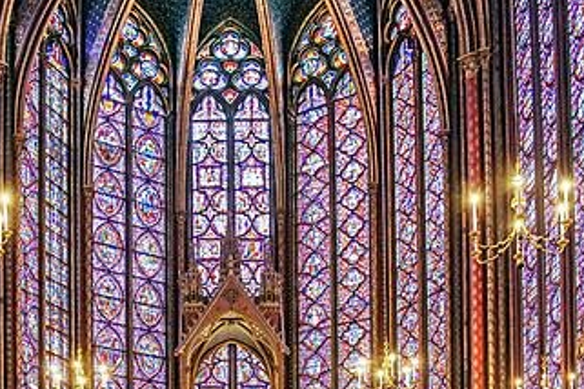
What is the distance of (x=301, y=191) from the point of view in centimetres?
4544

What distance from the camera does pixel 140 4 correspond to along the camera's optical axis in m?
45.4

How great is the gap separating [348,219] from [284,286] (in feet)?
8.14

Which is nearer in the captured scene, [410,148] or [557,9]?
[557,9]

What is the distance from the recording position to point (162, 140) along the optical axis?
4574 cm

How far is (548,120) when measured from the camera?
30.3 m

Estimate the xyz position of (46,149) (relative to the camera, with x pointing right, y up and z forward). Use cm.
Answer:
(-610, 111, 4108)

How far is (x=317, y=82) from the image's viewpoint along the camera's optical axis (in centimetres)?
4587

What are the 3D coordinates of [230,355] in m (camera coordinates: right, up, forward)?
(-1.62, -4.22, 43.43)

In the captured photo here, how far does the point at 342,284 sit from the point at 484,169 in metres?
10.5

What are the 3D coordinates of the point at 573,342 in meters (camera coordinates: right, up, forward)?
(4.63, -2.44, 27.40)

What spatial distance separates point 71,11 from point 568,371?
2012 centimetres

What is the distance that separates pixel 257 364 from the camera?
43.5 meters

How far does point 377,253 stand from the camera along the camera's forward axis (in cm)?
4293

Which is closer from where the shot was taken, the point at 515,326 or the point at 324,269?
the point at 515,326

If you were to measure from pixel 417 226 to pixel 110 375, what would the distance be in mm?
9041

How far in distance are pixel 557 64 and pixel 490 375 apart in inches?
301

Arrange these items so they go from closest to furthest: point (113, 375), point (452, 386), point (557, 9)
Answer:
point (557, 9), point (452, 386), point (113, 375)

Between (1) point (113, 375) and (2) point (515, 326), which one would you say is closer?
(2) point (515, 326)

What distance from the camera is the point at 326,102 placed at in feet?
150

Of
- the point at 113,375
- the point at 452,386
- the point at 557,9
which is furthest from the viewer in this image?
the point at 113,375

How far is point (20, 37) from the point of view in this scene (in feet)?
125

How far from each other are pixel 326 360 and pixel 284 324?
4.82ft
